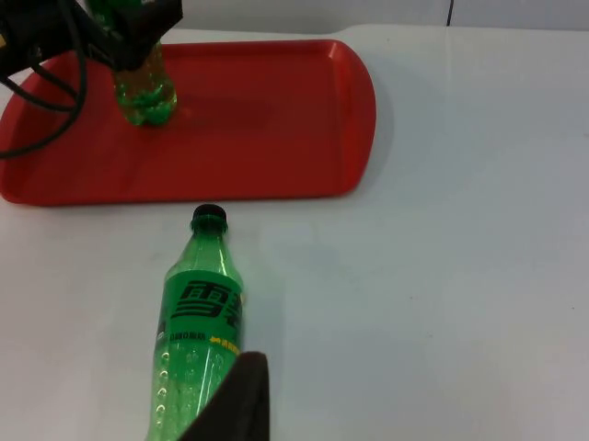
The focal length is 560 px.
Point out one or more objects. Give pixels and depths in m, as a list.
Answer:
- tray [276, 130]: 0.599 m

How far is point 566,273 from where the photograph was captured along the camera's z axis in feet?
1.526

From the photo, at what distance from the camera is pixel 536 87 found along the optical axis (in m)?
0.631

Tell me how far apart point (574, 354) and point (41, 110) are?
56.8 cm

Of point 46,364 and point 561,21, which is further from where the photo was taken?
point 561,21

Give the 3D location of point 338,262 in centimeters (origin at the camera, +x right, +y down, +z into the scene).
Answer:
(3.9, 2.2, 48.3)

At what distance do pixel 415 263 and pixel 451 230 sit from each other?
5.2 cm

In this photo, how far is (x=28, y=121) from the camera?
59.7 centimetres

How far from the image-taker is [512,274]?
467mm

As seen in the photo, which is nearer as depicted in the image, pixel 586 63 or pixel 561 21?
pixel 586 63

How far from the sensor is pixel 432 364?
416 mm

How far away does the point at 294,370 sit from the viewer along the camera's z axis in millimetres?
418

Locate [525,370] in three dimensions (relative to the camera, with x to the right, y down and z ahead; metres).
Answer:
(0.168, 0.097, 0.410)

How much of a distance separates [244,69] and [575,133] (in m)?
0.373

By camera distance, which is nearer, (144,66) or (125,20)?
(125,20)

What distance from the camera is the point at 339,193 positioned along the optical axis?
525mm

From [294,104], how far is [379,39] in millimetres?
170

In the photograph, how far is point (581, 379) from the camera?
404 millimetres
